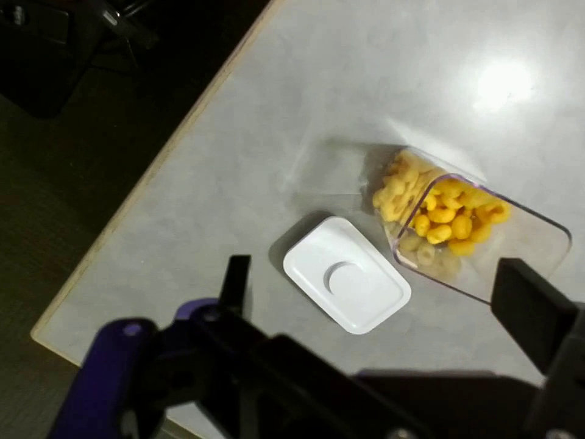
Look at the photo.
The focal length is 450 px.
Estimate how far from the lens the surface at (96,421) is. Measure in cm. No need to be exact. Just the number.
8
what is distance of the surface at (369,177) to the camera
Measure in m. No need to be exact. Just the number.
0.56
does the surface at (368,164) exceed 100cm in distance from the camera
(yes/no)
no
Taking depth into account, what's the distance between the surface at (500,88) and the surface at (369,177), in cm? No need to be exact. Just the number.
18
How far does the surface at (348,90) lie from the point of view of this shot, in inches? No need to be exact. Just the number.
20
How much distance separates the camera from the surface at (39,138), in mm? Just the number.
1303
